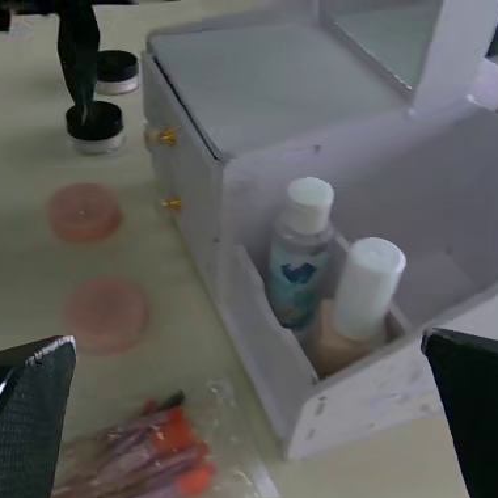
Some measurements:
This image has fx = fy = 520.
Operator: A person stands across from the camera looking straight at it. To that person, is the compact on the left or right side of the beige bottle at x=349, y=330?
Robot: right
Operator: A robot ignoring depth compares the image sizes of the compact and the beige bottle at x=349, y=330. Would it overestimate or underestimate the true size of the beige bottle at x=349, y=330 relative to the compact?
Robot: overestimate
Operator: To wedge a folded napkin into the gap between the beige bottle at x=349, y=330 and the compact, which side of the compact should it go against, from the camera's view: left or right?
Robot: right
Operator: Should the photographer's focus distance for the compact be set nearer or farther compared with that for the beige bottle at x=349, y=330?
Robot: farther
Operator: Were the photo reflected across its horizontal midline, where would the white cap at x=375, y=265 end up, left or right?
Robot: right
